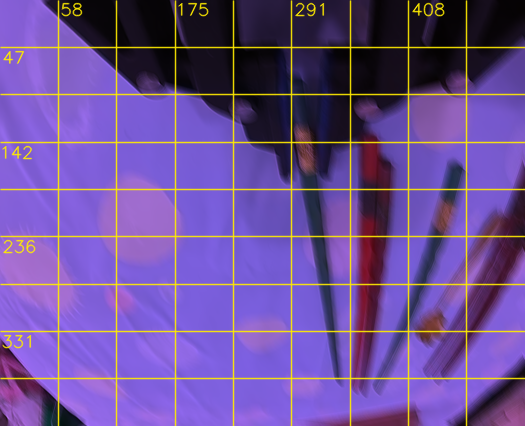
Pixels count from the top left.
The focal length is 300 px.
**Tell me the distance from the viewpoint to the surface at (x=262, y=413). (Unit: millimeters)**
Maybe 259 mm.

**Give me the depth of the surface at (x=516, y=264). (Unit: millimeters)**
I'd say 169 mm.

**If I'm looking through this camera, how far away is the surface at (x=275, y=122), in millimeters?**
Maybe 82 mm.

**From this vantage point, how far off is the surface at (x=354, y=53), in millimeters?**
It's roughly 62 mm from the lens.

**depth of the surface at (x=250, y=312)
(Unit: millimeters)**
174 mm.

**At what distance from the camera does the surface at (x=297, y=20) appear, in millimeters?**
95 mm.

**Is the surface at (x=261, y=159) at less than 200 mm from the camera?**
Yes

